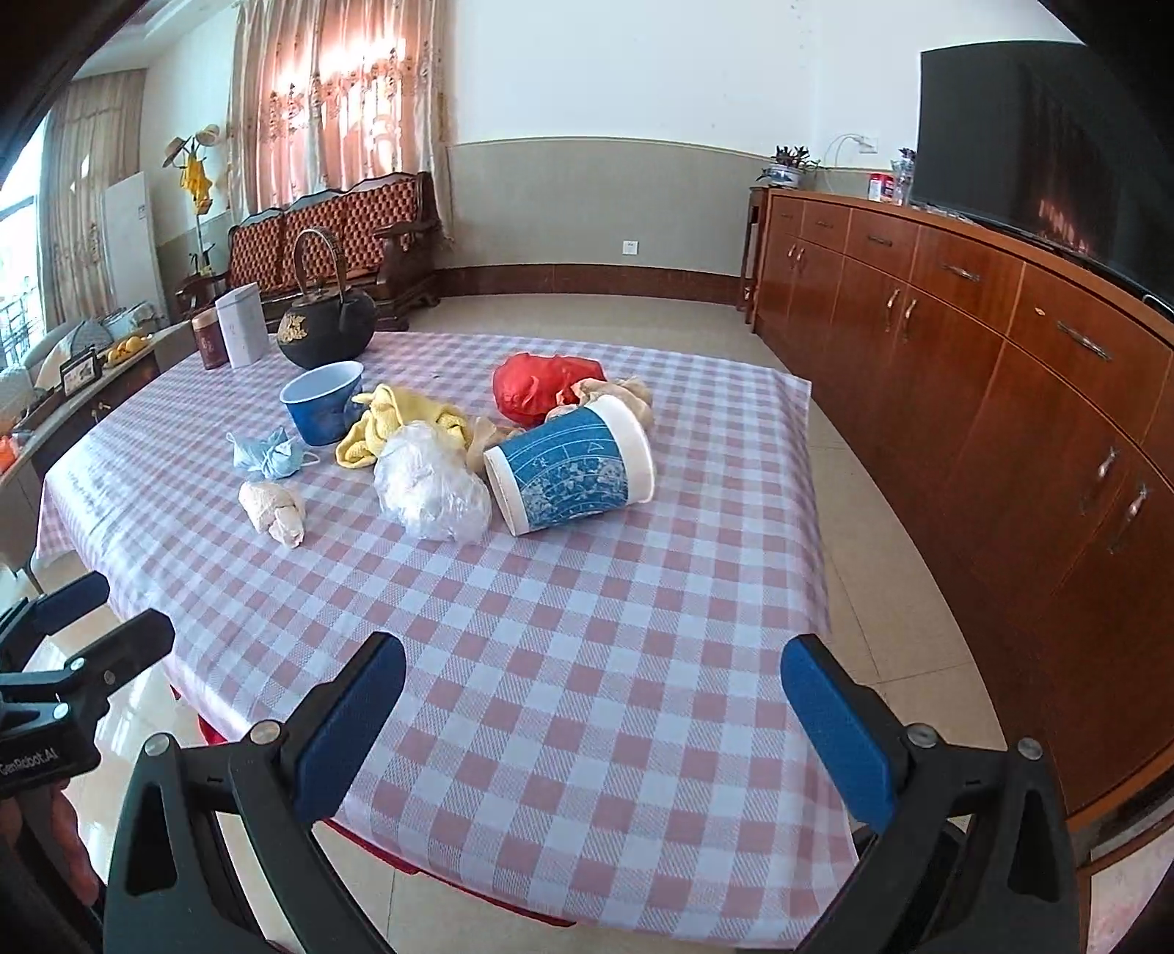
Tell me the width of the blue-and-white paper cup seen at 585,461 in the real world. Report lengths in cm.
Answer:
6.0 centimeters
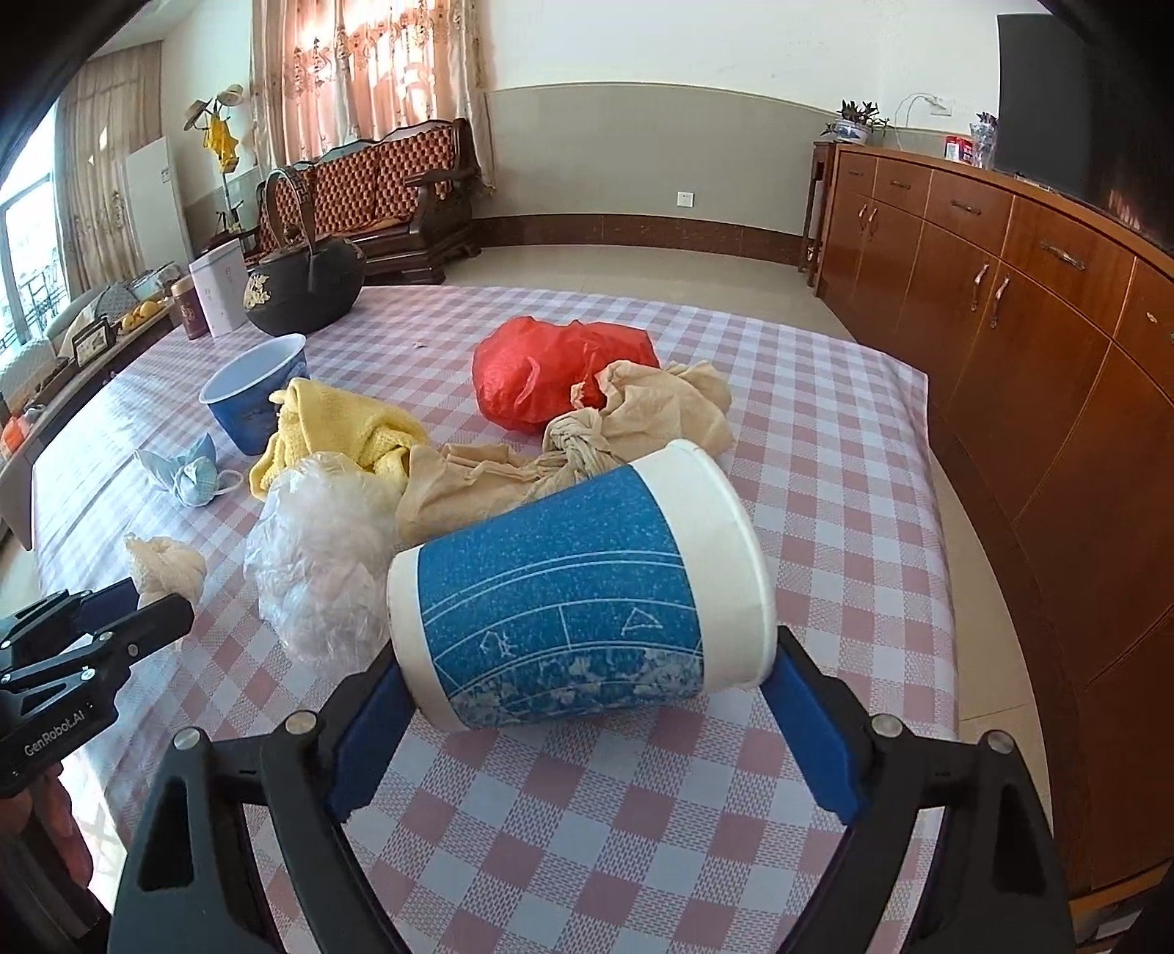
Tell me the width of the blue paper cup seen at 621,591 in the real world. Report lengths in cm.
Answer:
5.4 centimeters
